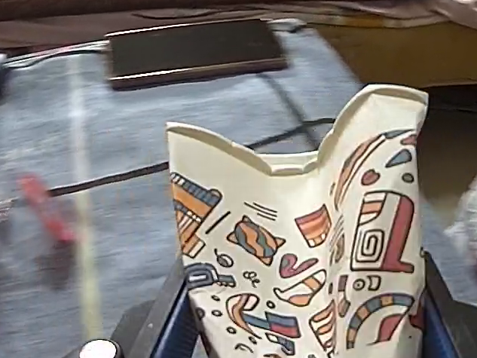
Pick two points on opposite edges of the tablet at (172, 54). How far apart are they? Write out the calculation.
Actual size ≈ 15.3 cm
Edge pixels: (107, 63), (279, 41)
Apparent size = √((279 - 107)² + (63 - 41)²) = 173 px
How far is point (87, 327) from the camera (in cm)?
20.0
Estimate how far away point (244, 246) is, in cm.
10.4
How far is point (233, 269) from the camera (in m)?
0.102
